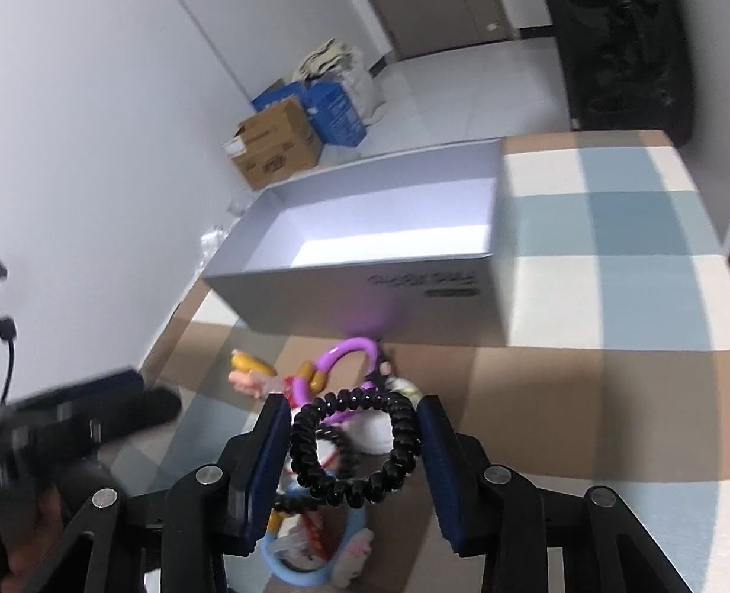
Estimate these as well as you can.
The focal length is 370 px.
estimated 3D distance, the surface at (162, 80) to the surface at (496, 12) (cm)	201.6
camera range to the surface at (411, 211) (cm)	24.9
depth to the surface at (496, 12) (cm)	169.2
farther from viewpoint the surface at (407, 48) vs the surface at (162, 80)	surface at (407, 48)
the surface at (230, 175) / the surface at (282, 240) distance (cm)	110.8
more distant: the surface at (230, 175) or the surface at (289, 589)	surface at (230, 175)
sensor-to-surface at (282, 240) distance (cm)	29.1
